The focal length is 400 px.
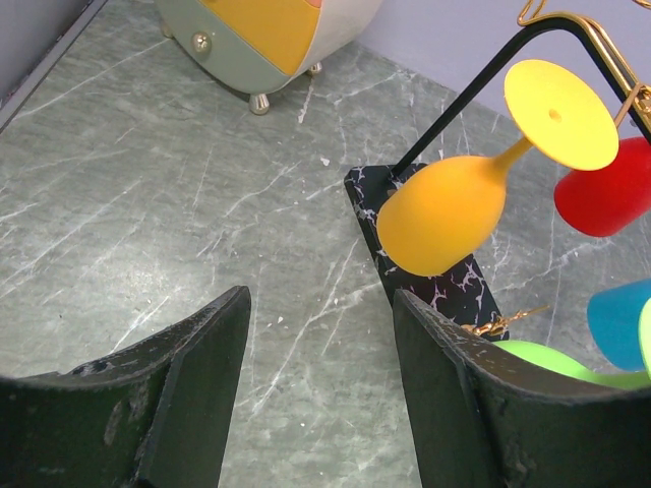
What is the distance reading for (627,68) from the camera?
28.8 cm

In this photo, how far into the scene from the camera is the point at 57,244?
0.36 metres

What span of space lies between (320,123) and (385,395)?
0.36m

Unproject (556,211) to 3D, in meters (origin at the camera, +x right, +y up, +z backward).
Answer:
(0.391, 0.059, -0.663)

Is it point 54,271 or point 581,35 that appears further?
point 54,271

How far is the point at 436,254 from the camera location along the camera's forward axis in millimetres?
313

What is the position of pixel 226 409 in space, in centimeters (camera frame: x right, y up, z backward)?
(-3.0, -4.9, -12.0)

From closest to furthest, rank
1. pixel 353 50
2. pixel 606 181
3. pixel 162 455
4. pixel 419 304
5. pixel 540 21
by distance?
pixel 162 455, pixel 419 304, pixel 540 21, pixel 606 181, pixel 353 50

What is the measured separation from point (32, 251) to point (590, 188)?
20.69 inches

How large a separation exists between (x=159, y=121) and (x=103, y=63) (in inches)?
3.85

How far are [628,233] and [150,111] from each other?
81.1 centimetres

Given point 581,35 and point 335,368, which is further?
point 335,368

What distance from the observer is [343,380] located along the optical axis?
1.321ft

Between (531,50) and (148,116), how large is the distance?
1.890 ft

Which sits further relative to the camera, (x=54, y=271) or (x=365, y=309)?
(x=365, y=309)

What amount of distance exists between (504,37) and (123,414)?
28.37 inches

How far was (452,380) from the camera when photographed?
0.09m

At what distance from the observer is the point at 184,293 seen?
38.1cm

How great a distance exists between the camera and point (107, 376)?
0.230 ft

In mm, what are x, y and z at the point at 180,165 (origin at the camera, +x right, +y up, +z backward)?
(-159, 90, -438)

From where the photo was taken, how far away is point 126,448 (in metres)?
0.06

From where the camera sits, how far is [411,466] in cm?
39.0

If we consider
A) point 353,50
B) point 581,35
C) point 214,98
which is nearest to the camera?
point 581,35
